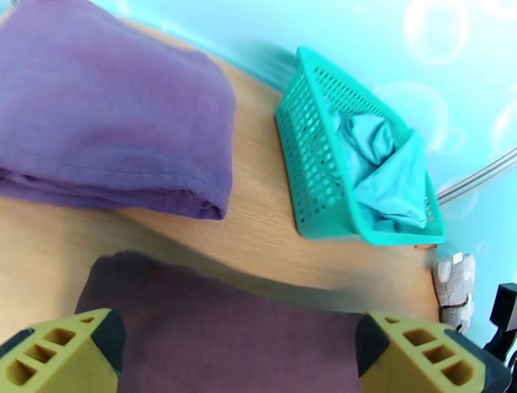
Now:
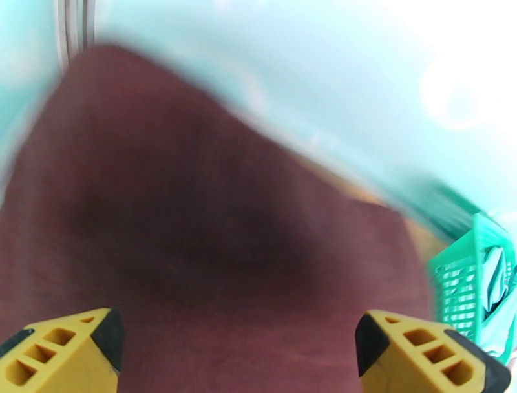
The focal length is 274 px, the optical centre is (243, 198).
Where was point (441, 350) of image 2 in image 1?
on the gripper
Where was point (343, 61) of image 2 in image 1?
out of view
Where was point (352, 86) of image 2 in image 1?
out of view
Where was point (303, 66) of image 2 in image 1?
out of view
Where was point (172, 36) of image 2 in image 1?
out of view
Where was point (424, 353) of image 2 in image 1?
on the gripper
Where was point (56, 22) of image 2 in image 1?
out of view
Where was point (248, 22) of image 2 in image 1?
out of view
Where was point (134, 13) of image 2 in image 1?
out of view
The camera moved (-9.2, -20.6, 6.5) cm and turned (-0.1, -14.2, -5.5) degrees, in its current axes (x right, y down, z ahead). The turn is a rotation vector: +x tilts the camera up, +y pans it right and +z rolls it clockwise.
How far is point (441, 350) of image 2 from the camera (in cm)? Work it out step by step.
Match in image 1: it moves with the camera, so can't triangulate
Depth by eye: about 4.8 cm
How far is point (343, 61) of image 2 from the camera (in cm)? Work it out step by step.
Match in image 1: out of view, so can't triangulate
Depth by eye: about 22.1 cm
